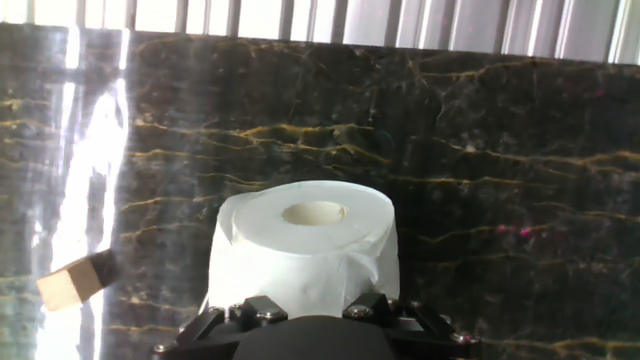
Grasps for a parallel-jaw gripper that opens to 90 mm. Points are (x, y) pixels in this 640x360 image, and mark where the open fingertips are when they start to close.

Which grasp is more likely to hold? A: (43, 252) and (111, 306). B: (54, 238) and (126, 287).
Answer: A

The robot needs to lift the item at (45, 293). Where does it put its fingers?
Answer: [[28, 269], [125, 289]]

